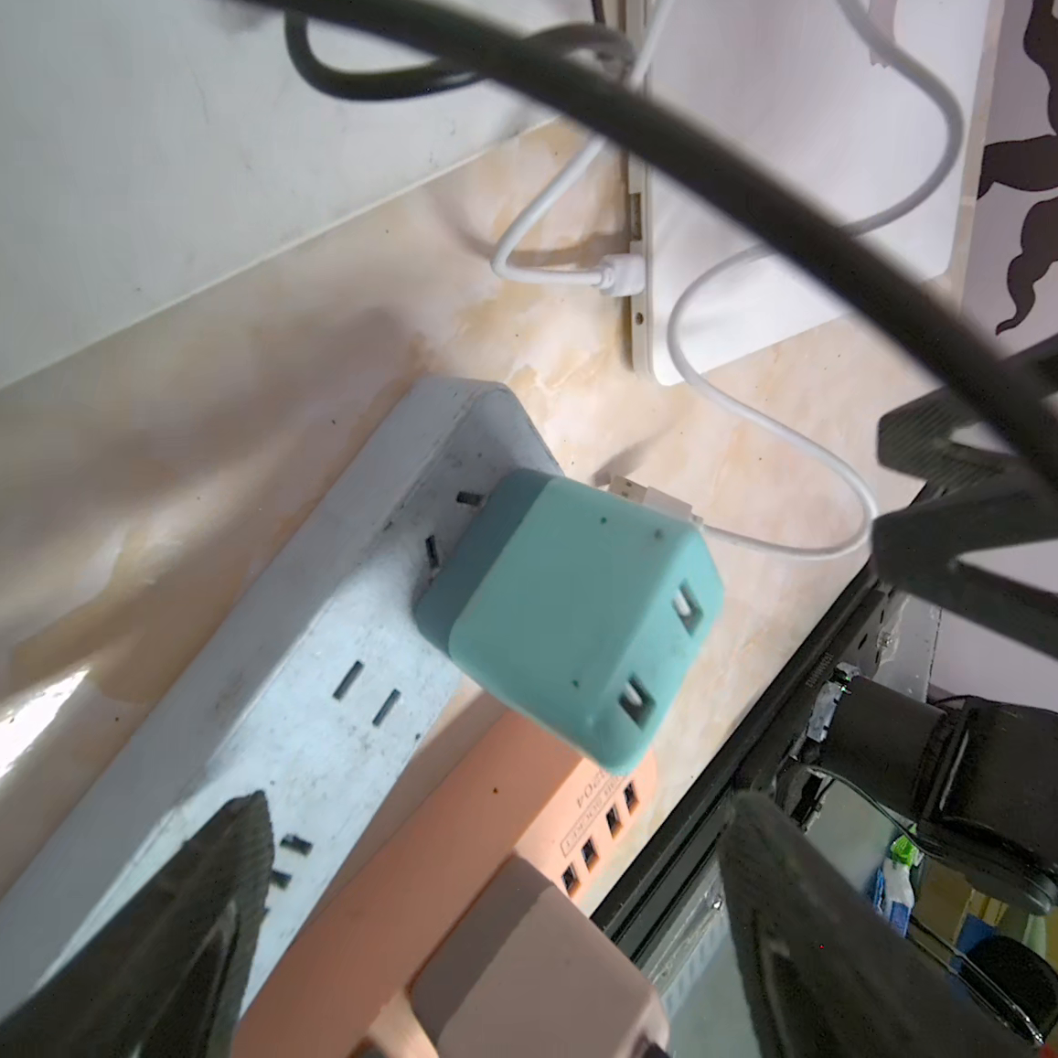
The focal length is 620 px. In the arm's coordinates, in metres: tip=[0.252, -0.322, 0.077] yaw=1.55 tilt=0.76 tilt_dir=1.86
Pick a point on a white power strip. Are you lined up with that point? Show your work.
White power strip: pixel (314, 689)
Going straight down, the gripper lands at: (356, 718)
Gap right in the picture ≈ -0.008 m
Gap up in the picture ≈ 0.010 m
Picture right, in the arm's axes = (cos(yaw), sin(yaw)) = (cos(1.55), sin(1.55)) = (0.021, 1.000)
Picture up, in the arm's axes = (-sin(yaw), cos(yaw)) = (-1.000, 0.021)
Move = gap right × picture right + gap up × picture up = -0.008 × (0.021, 1.000) + 0.010 × (-1.000, 0.021) = (-0.010, -0.008) m
New position = tip + move = (0.252, -0.322) + (-0.010, -0.008) = (0.242, -0.330) m
Length of the move = √((-0.010)² + (-0.008)²) = 0.013 m
Lined up (within 0.02 m)? 0.013 < 0.02, so yes
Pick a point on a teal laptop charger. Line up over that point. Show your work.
Teal laptop charger: pixel (570, 603)
Going straight down, the gripper lands at: (356, 718)
Gap right in the picture ≈ 0.025 m
Gap up in the picture ≈ 0.028 m
Picture right, in the arm's axes = (cos(yaw), sin(yaw)) = (cos(1.55), sin(1.55)) = (0.021, 1.000)
Picture up, in the arm's axes = (-sin(yaw), cos(yaw)) = (-1.000, 0.021)
Move = gap right × picture right + gap up × picture up = 0.025 × (0.021, 1.000) + 0.028 × (-1.000, 0.021) = (-0.027, 0.026) m
New position = tip + move = (0.252, -0.322) + (-0.027, 0.026) = (0.225, -0.296) m
Length of the move = √((-0.027)² + 0.026²) = 0.037 m
Lined up to begin with (within 0.02 m)? 0.037 ≥ 0.02, so no
